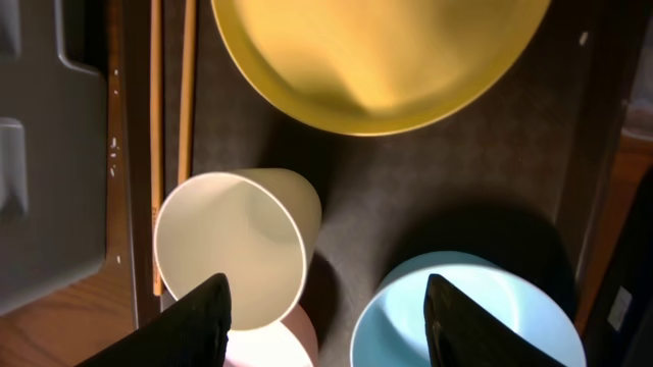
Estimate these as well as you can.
Required end-effector translation to the round yellow plate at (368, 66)?
right 27 mm, up 51 mm, forward 141 mm
How far left/right must the TCP travel to sit in line with the blue bowl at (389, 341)?
right 44 mm
Please report the distance between the lens and the blue bowl.
223 mm
